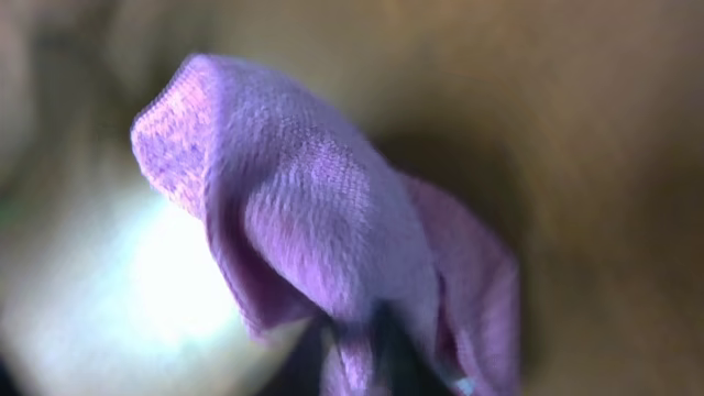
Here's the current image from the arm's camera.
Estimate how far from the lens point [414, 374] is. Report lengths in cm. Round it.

6 cm

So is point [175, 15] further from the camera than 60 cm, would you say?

no

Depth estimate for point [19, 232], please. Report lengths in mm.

269 mm

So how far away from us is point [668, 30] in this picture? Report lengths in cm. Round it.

21 cm

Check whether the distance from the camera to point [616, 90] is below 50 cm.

yes

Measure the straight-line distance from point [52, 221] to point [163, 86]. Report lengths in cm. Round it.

13 cm

